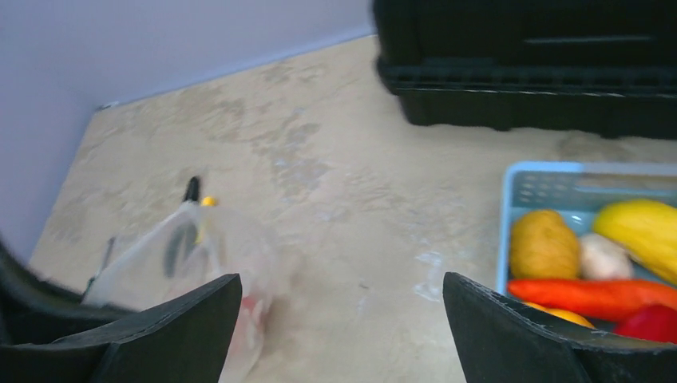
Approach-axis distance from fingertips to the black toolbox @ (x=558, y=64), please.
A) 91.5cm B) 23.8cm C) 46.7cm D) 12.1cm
B)
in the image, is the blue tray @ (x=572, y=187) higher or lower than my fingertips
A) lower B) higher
B)
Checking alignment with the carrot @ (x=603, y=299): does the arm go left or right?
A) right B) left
A)
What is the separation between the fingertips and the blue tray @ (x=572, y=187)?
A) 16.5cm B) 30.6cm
B)
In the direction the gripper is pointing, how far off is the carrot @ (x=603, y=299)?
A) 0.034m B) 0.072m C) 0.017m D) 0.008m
B)
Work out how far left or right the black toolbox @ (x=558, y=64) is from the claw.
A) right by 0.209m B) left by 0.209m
A)
